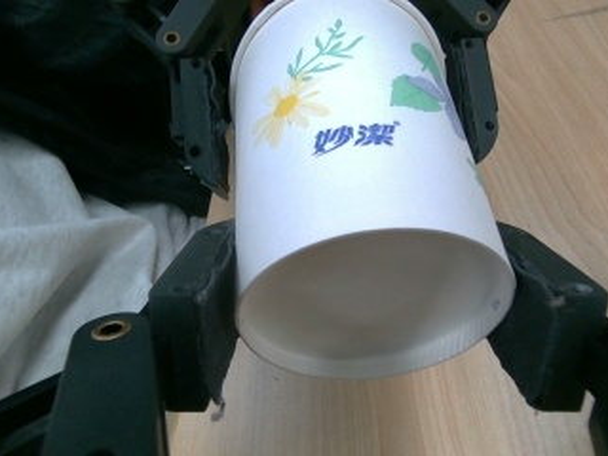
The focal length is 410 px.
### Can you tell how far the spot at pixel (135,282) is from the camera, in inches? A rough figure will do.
Approximately 10 inches

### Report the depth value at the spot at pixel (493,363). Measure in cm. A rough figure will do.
Approximately 20 centimetres

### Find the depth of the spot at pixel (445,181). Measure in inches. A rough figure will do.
Approximately 3 inches

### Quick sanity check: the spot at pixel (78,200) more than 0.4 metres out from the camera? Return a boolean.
False

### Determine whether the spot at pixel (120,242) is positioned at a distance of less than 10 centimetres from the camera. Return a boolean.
False

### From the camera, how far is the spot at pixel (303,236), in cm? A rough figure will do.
Approximately 7 centimetres

